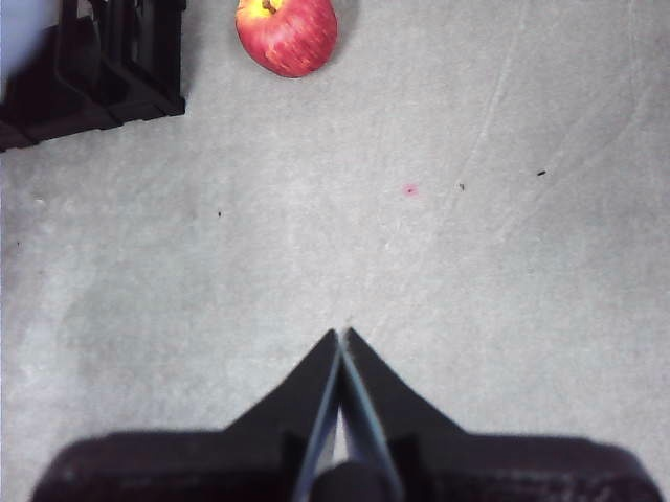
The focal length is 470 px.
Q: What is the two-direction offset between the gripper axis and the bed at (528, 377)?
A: No bed in view, so I can't say.
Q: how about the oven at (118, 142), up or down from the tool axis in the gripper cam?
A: There isn't an oven in this view.
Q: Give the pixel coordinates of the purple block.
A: The camera can't see the purple block from here.
